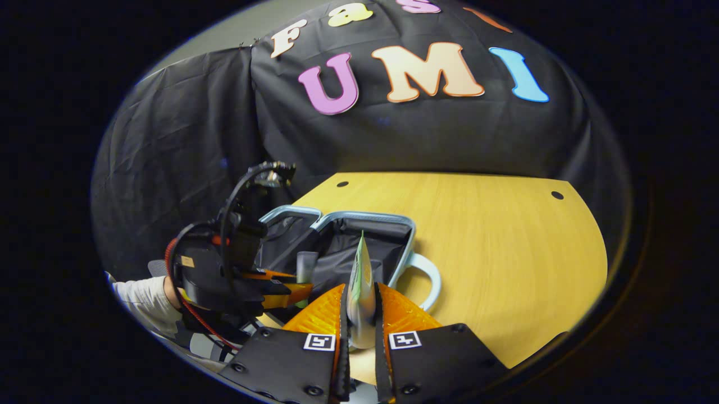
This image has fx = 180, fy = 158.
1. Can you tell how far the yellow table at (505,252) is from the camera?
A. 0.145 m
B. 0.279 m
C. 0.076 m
B.
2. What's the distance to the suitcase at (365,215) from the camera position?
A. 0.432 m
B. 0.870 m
A.
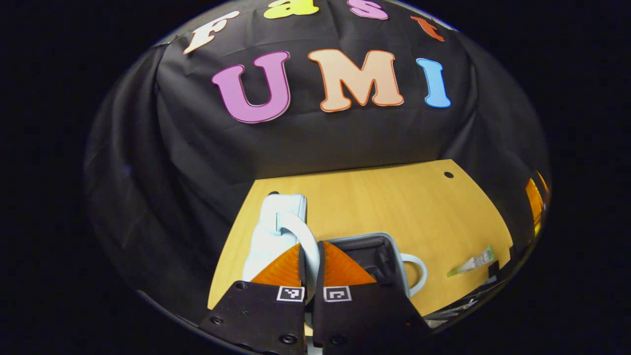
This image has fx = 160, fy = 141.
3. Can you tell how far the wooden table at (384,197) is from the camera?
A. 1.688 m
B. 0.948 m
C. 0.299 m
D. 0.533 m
D.
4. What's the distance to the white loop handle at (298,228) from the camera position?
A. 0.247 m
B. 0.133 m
B.
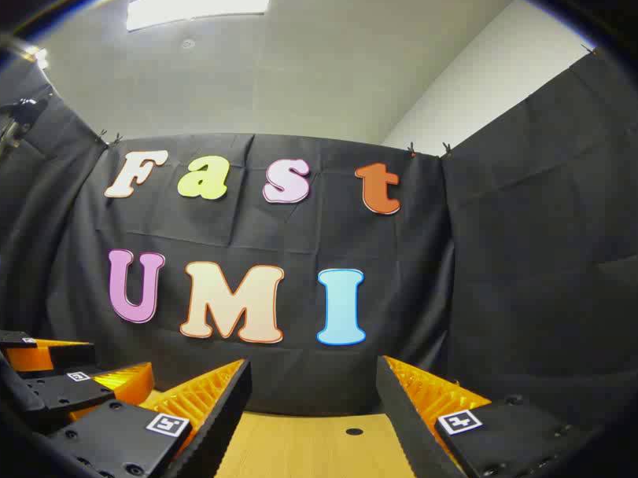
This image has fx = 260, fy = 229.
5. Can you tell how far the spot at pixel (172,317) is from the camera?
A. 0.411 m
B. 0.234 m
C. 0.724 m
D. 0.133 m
C.
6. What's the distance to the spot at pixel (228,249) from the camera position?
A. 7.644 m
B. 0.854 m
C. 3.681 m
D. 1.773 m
B.
